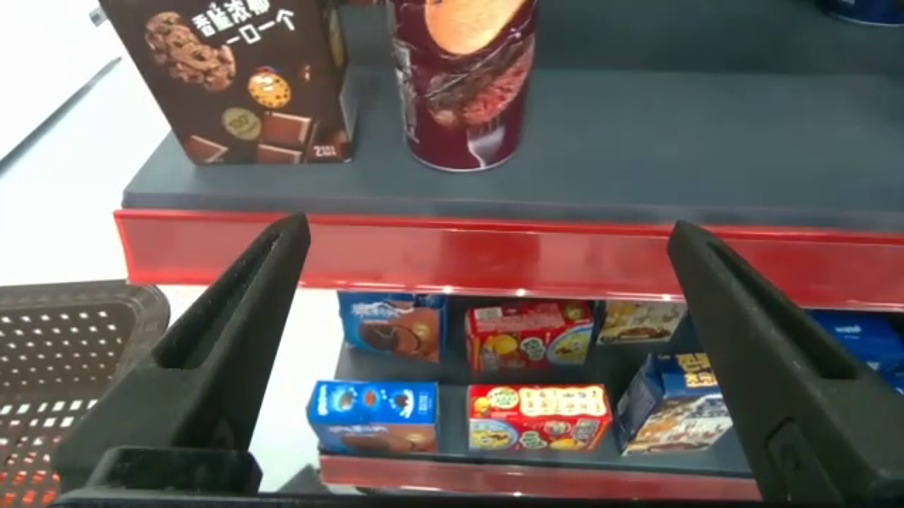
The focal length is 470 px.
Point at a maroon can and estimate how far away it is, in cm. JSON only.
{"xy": [466, 85], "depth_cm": 20.6}
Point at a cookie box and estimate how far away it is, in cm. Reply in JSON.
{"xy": [232, 78], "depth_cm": 20.9}
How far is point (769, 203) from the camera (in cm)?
23.8
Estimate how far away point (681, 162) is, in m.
0.26
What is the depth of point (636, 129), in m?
0.28
